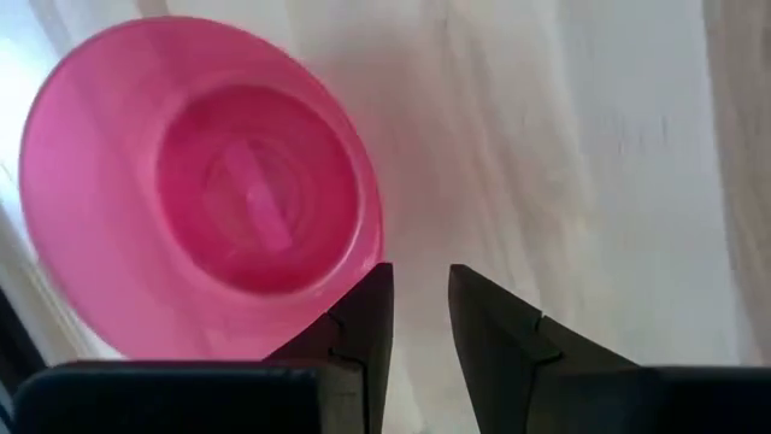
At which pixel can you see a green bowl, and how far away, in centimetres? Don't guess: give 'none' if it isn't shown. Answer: none
